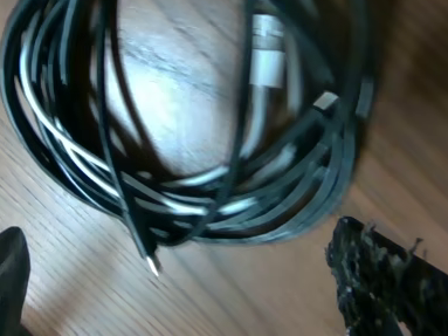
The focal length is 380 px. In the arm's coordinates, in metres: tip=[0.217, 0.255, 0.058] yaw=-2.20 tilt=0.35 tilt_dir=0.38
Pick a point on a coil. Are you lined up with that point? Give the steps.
Coil: at (349, 90)
Spot straight below the gripper: (219, 167)
Error right in the picture: about 0.044 m
Error up in the picture: about 0.036 m
Picture right, in the arm's axes = (cos(yaw), sin(yaw)) = (cos(-2.20), sin(-2.20)) = (-0.589, -0.808)
Picture up, in the arm's axes = (-sin(yaw), cos(yaw)) = (0.808, -0.589)
Move = error right * picture right + error up * picture up = 0.044 * (-0.589, -0.808) + 0.036 * (0.808, -0.589) = (0.003, -0.057) m
Target = tip + move = (0.217, 0.255) + (0.003, -0.057) = (0.220, 0.198) m
Distance to move = sqrt(0.003^2 + (-0.057)^2) = 0.057 m
Lined up (within 0.02 m)? 0.057 >= 0.02, so no
